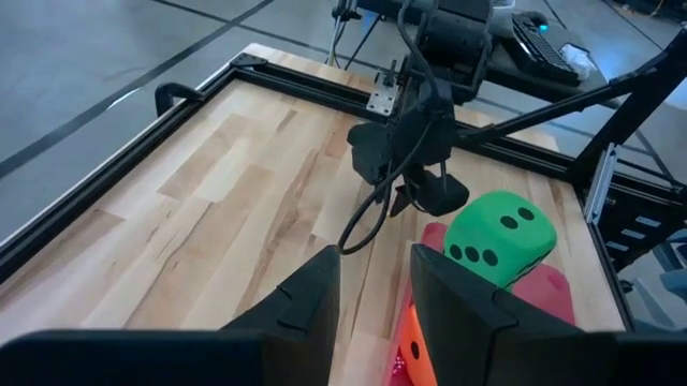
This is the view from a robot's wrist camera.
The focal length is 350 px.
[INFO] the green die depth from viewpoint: 0.308 meters
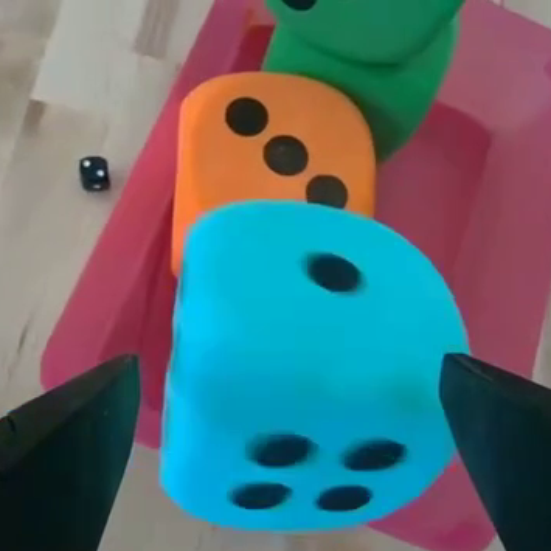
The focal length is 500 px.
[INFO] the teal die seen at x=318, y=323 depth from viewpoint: 0.128 meters
